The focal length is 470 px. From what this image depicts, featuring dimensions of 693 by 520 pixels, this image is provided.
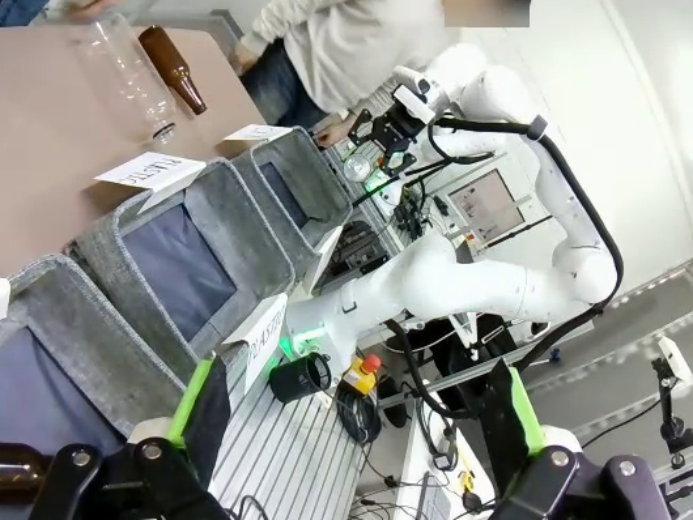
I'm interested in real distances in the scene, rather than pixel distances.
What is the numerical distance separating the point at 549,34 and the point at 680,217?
1.77 meters

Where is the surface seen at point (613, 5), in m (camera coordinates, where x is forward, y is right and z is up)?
(2.521, 1.820, 1.735)

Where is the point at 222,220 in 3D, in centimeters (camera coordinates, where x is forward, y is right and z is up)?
(74.4, -19.9, 6.5)

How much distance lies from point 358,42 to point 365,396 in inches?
36.90

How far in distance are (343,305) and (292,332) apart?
0.413ft

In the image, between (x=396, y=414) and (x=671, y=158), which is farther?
(x=671, y=158)

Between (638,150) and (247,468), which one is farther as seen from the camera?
(638,150)

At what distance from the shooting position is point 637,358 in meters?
2.97

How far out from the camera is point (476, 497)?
127.4cm

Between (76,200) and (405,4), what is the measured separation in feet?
3.19

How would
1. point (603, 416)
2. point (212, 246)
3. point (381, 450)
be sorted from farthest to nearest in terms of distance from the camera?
point (603, 416) → point (381, 450) → point (212, 246)

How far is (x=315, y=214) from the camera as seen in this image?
1.05 m

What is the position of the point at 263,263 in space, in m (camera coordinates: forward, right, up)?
(0.750, -0.133, -0.005)

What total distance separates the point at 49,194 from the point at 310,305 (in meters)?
0.63

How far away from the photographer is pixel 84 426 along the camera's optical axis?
1.355ft

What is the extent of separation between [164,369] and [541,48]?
3208 millimetres

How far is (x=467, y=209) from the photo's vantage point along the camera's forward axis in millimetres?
2741

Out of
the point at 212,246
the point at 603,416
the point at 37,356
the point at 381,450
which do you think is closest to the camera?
the point at 37,356

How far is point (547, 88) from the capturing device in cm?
290.7

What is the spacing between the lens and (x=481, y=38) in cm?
284.1

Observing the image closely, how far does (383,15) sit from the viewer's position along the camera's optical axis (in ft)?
3.72

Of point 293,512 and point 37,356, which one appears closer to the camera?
point 37,356

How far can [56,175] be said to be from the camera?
53.1 cm
